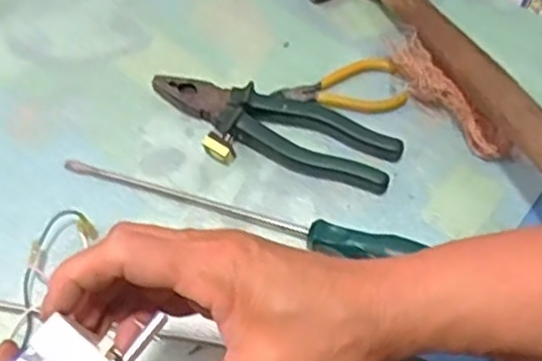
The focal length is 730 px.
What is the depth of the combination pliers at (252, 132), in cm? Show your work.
Edge pixels: (153, 77), (389, 183)
Actual size across the view: about 20.1 cm
Size in pixels = sqrt((389 - 153)^2 + (183 - 77)^2) = 259 px
Distance = focal length * actual size / size in pixels = 730 * 20.1 / 259 = 56.7 cm
